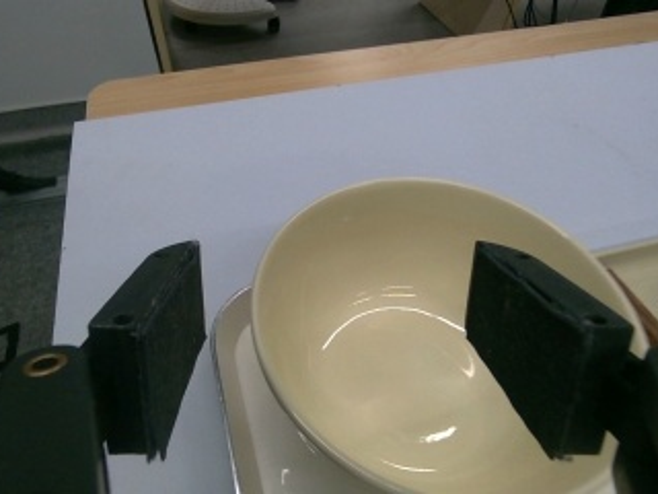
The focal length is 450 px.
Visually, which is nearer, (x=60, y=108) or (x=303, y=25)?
(x=60, y=108)

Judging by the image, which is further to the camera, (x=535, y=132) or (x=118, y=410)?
(x=535, y=132)

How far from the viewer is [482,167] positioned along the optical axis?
30.1 centimetres

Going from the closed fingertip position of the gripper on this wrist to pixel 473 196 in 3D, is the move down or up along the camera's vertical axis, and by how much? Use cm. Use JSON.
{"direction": "up", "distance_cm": 2.7}

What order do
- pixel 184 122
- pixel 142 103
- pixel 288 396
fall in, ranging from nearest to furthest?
pixel 288 396, pixel 184 122, pixel 142 103

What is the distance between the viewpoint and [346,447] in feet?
0.54

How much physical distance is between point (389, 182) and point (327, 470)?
0.376ft

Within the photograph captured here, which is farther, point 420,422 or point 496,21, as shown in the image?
point 496,21

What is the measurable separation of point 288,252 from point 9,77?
1.35 metres

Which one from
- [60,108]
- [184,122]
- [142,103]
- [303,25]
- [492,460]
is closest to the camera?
[492,460]

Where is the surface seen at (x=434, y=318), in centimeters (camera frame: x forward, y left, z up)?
(20.3, -4.6, -3.1)

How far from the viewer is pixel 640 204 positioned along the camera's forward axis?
287 millimetres

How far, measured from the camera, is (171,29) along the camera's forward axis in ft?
5.59

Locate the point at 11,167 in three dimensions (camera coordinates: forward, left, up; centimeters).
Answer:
(120.0, 91.3, 22.8)

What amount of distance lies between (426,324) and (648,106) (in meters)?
0.29

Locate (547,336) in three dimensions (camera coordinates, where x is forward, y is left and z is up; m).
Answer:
(0.079, -0.037, -0.015)

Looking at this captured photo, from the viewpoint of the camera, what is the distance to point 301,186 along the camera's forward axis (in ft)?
0.91

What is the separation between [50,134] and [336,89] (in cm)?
128.8

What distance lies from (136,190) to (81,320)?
0.307 ft

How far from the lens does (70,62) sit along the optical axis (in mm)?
1154

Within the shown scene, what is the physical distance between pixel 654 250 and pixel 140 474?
0.27 m

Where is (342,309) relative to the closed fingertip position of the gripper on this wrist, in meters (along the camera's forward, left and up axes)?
(0.080, -0.006, -0.020)

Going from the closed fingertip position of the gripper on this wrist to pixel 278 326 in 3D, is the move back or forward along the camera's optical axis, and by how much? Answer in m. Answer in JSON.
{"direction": "forward", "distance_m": 0.043}

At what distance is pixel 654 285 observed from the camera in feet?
0.80

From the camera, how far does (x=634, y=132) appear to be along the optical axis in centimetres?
33.7

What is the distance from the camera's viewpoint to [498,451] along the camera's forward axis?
17.2 cm

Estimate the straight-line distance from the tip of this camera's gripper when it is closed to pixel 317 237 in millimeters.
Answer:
62
